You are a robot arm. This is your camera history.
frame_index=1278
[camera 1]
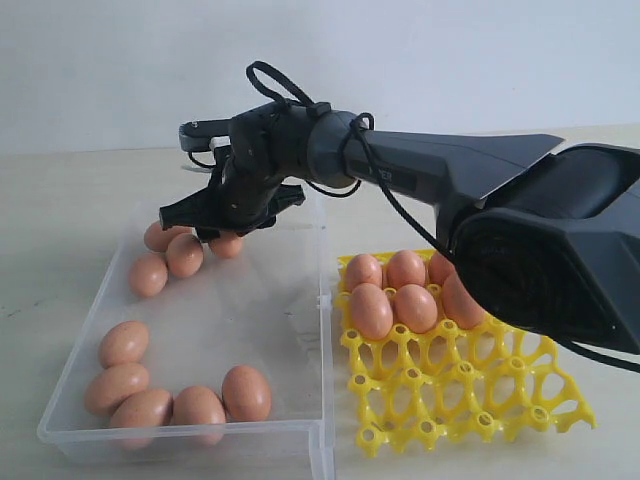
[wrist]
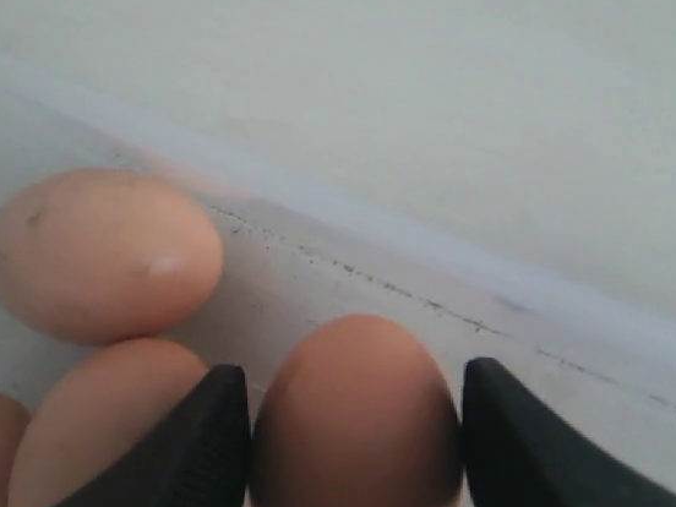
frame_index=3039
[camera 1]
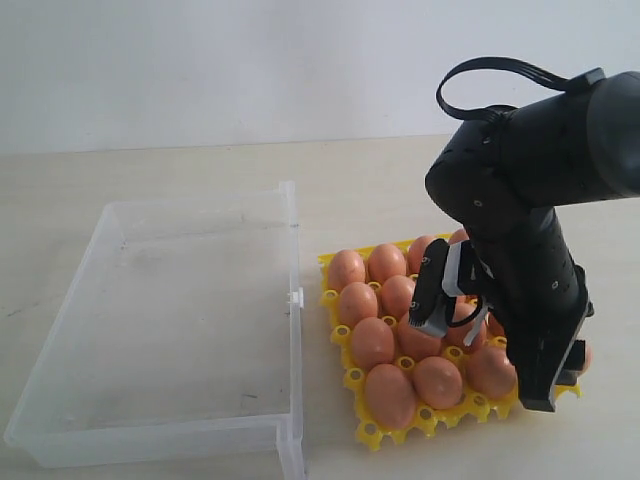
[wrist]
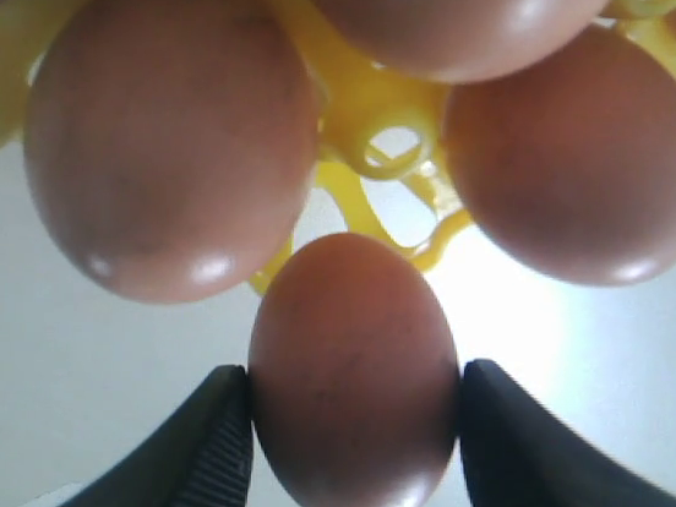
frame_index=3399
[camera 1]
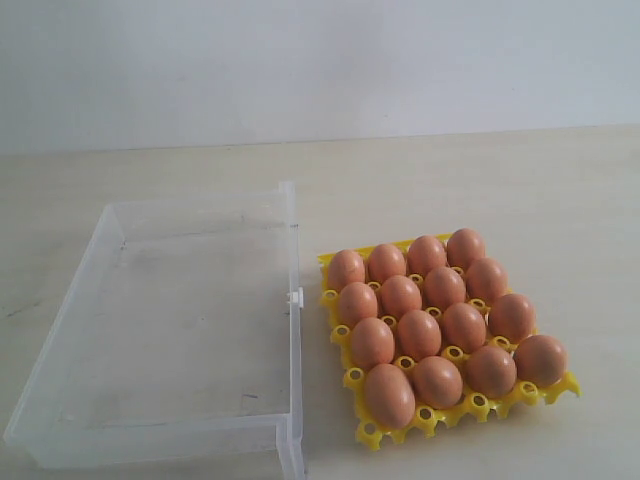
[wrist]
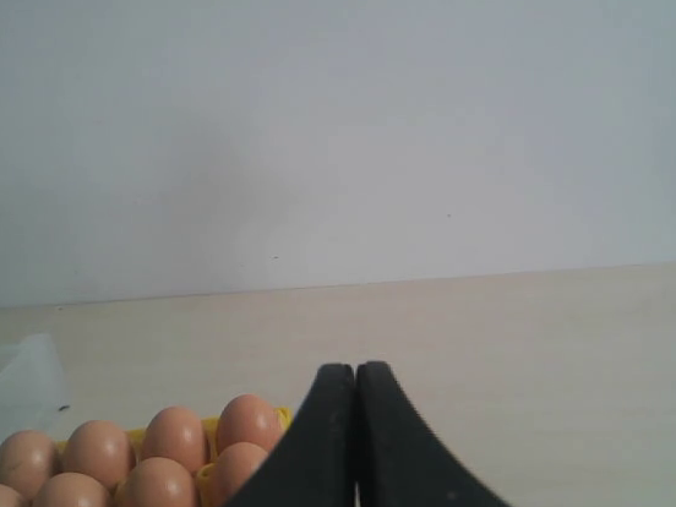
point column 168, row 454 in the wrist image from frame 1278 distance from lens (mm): 85
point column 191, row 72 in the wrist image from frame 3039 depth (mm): 76
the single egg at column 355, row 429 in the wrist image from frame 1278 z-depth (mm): 102
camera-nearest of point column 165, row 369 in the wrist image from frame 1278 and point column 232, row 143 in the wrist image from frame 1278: point column 165, row 369 in the wrist image from frame 1278
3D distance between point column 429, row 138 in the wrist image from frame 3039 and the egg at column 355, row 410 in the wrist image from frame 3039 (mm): 48
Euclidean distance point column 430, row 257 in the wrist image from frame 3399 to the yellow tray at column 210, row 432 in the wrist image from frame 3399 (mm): 387
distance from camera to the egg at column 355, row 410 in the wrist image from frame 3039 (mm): 100
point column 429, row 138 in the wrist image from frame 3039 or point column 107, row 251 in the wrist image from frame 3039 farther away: point column 429, row 138 in the wrist image from frame 3039
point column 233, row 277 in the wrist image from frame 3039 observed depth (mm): 86
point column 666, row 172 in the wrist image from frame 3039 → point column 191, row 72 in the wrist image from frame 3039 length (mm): 72
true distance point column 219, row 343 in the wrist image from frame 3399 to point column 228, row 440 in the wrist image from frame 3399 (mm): 255
